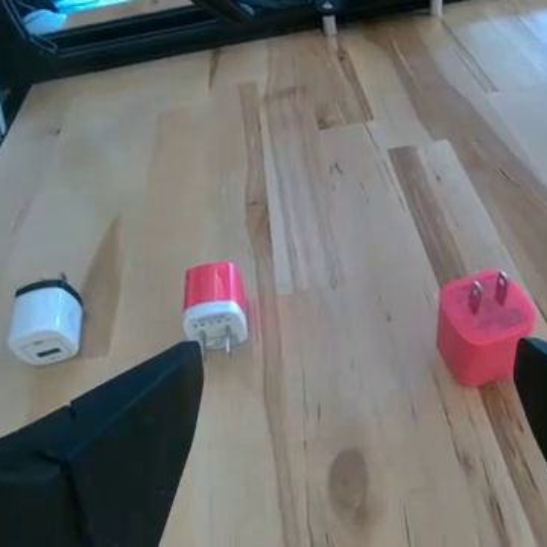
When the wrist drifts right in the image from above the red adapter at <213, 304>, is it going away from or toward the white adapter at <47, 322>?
Away from.
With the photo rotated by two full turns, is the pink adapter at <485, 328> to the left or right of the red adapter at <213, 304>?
Right.
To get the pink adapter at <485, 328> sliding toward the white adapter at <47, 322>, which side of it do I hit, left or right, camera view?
Right.
